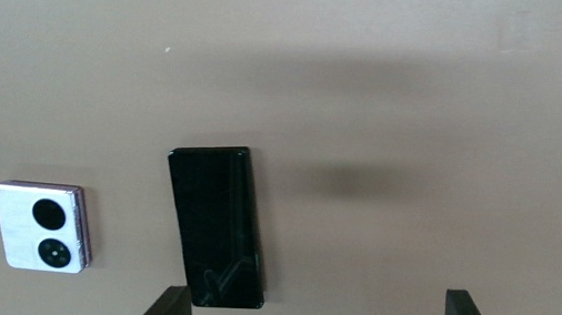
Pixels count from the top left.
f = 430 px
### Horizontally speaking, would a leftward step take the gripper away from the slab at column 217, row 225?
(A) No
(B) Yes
A

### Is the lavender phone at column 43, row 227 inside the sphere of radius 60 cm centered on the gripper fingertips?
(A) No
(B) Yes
B

